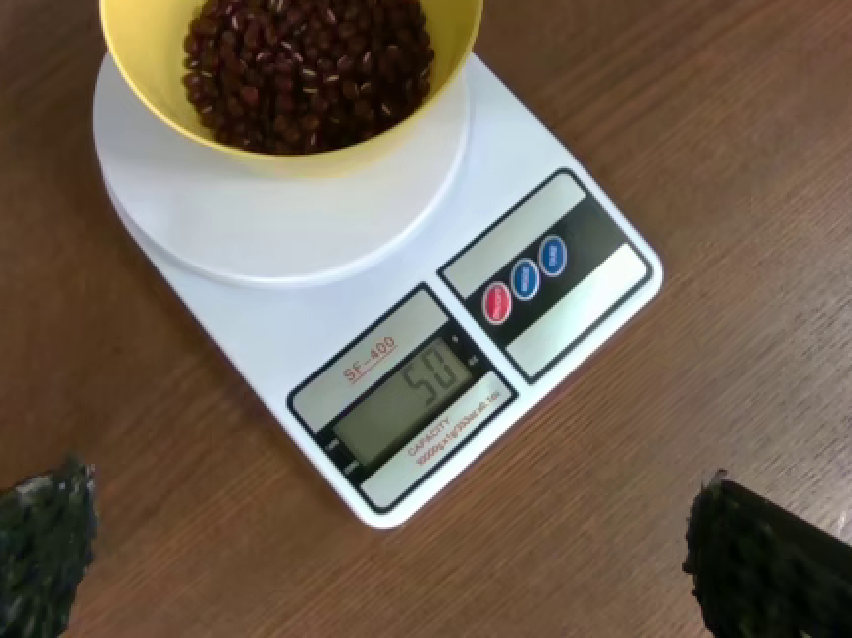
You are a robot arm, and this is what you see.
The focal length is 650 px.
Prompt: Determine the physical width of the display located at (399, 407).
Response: 2.0 cm

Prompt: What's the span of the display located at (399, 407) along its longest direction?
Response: 5.1 cm

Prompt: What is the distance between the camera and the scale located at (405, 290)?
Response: 24.2 cm

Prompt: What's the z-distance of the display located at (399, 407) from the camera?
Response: 23.7 cm

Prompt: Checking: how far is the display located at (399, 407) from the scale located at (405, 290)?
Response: 4.3 cm

